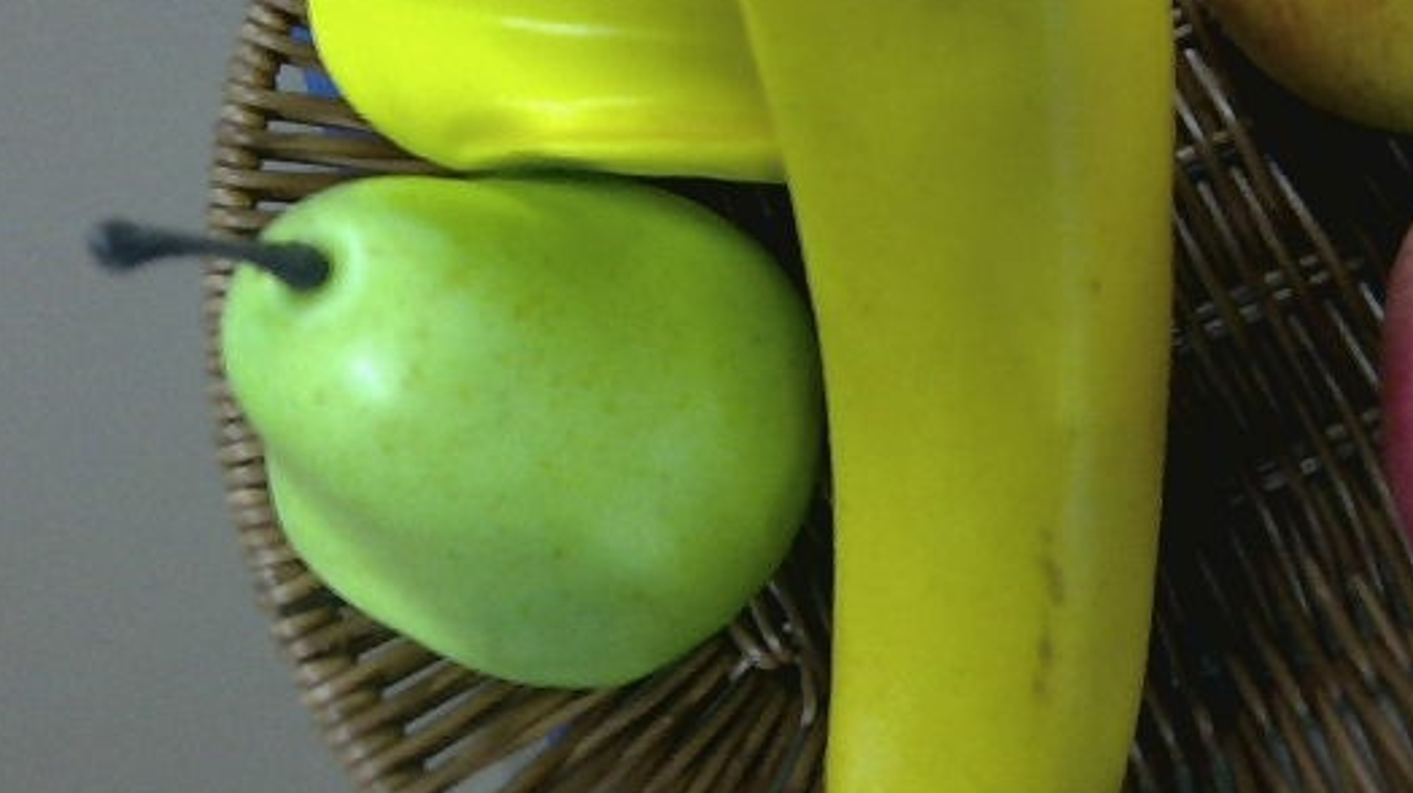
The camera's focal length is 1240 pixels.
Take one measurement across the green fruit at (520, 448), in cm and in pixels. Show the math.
Real span ~ 6.5 cm
Endpoints: (520, 179), (520, 681)
Span in pixels = 681 - 179 = 502 px
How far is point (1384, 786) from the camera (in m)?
0.181
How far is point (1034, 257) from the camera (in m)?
0.108
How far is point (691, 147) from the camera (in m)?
0.148
